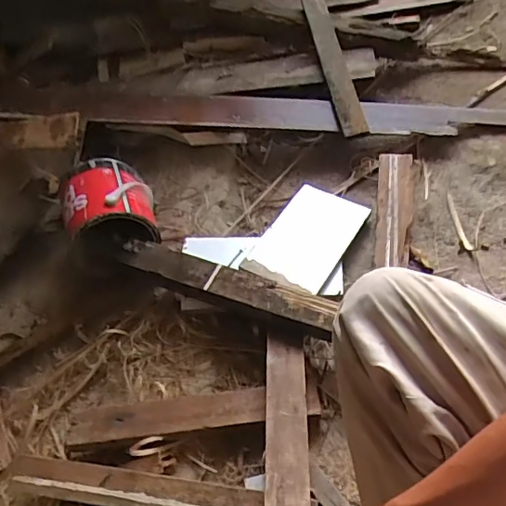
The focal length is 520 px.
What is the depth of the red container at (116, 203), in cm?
95.5
